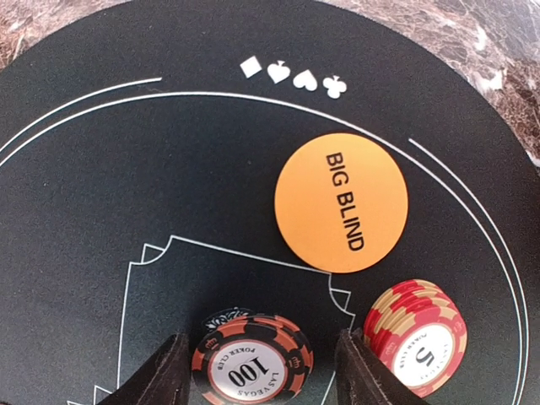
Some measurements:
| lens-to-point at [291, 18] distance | 0.10 metres |
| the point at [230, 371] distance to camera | 0.09 metres |
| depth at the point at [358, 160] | 0.10 metres |
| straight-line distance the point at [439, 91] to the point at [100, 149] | 0.14 metres |
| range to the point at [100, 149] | 0.10 metres |
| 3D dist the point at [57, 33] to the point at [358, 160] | 0.15 metres |
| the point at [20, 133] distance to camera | 0.10 metres |
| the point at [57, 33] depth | 0.10 metres |
